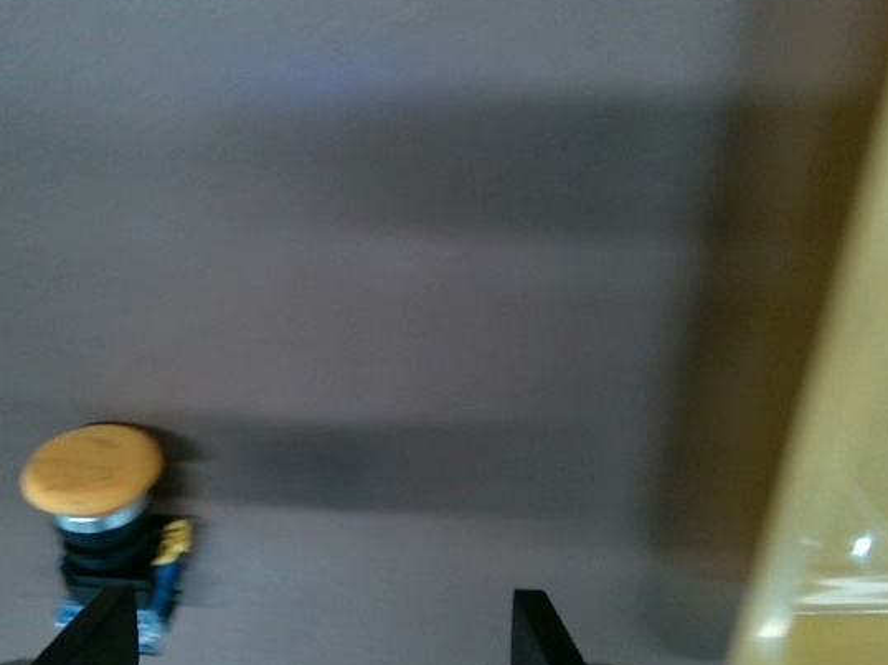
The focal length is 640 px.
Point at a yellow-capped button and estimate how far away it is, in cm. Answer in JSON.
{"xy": [89, 471], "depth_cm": 18.6}
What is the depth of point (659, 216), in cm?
16.8
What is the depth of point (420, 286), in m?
0.180
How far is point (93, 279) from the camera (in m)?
0.182
